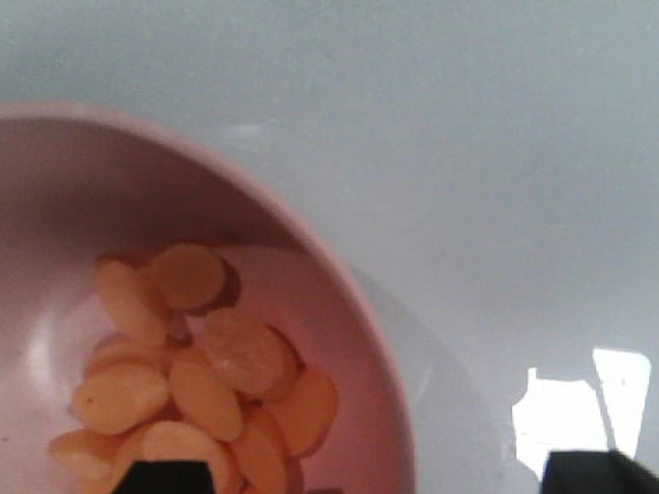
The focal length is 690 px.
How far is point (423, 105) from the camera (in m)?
0.172
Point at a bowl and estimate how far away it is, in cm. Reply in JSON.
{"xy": [2, 280], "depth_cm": 16.9}
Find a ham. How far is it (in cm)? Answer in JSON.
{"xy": [199, 393], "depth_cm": 18.0}
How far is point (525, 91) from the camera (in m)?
0.169
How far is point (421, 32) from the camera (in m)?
0.169
